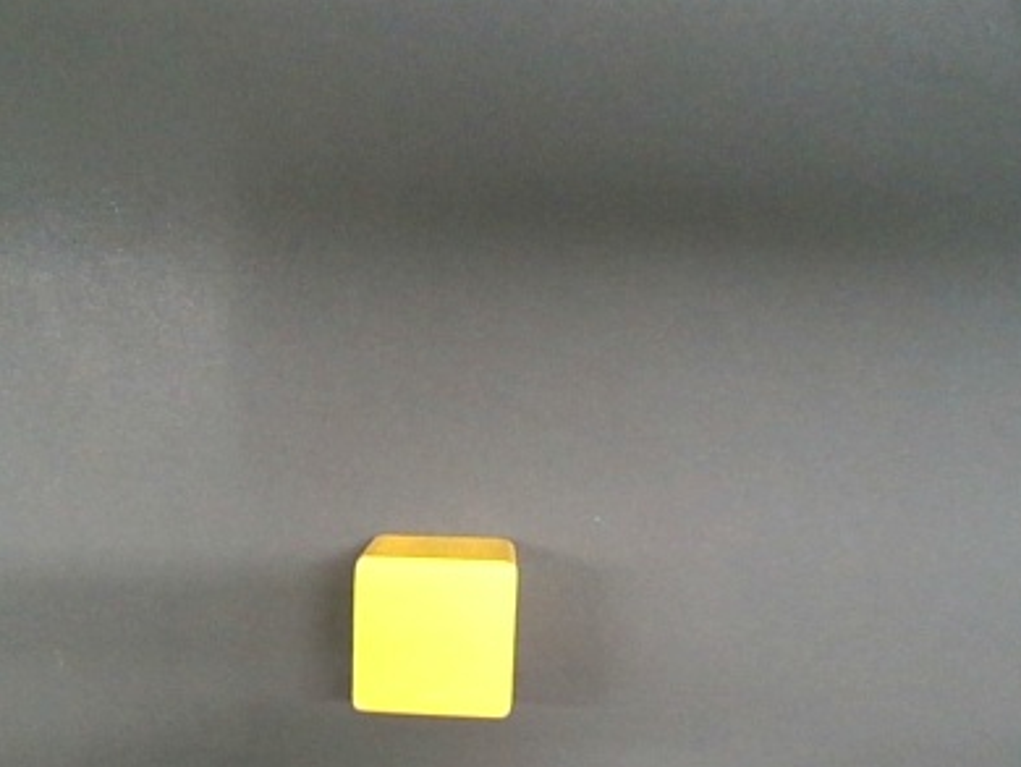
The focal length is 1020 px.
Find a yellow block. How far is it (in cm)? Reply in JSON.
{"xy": [433, 595], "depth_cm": 30.9}
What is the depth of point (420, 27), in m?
0.34
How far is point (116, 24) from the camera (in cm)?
34.2
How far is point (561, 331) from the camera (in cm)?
35.1
